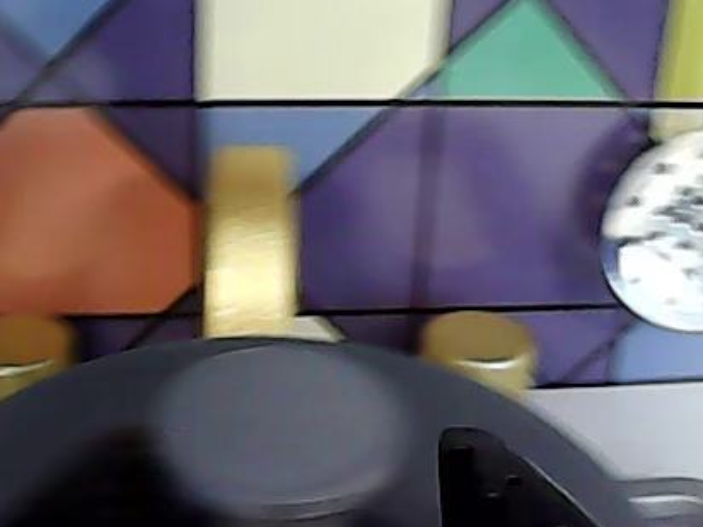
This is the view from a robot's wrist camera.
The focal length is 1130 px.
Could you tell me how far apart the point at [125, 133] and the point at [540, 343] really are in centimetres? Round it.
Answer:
14 centimetres
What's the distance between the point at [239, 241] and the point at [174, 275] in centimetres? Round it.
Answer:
9 centimetres
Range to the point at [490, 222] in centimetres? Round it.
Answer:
31 centimetres
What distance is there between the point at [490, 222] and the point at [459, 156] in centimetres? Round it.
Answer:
2 centimetres
